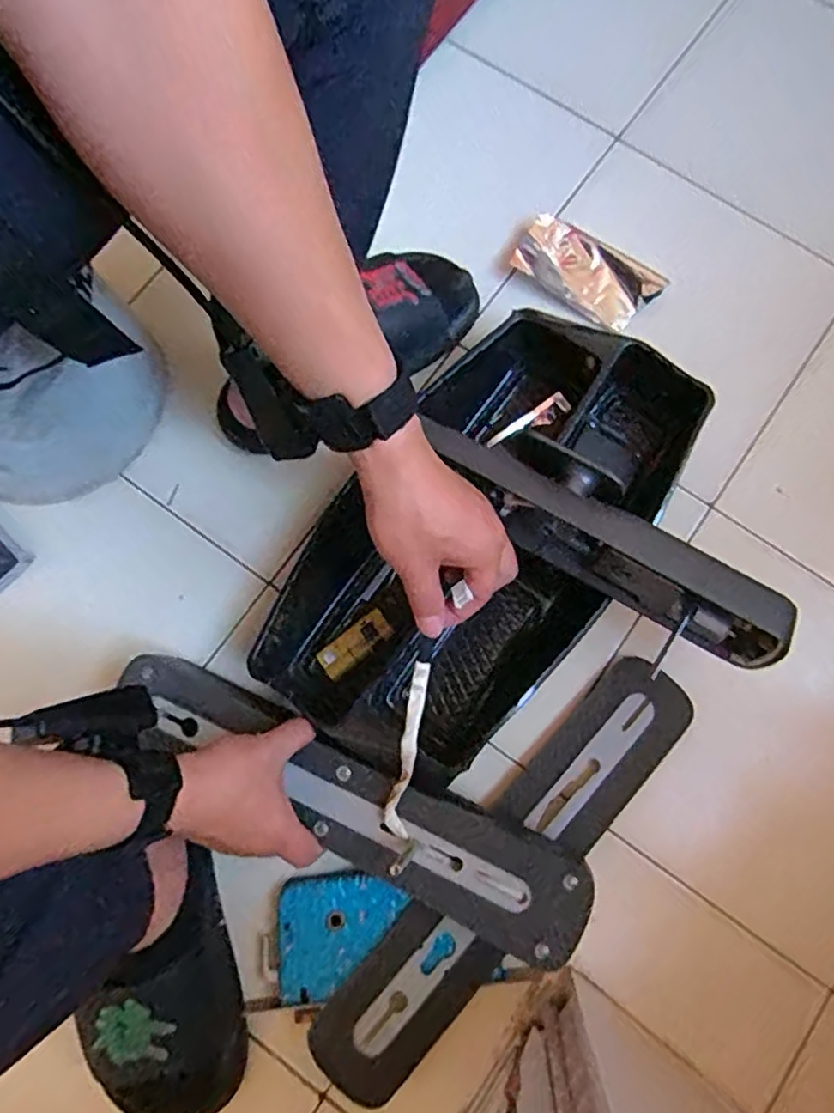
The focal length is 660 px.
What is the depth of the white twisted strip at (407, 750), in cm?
46.5
